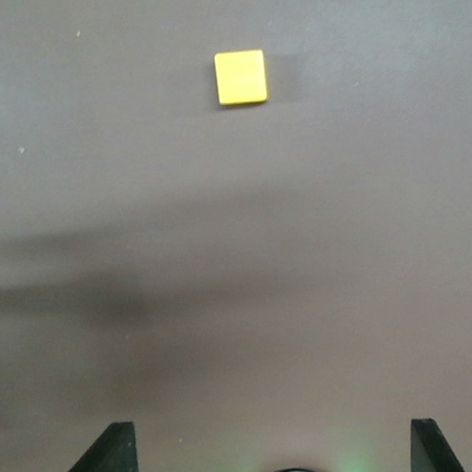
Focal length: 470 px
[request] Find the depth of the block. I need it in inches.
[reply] 19.5 in
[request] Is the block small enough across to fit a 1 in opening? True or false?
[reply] false
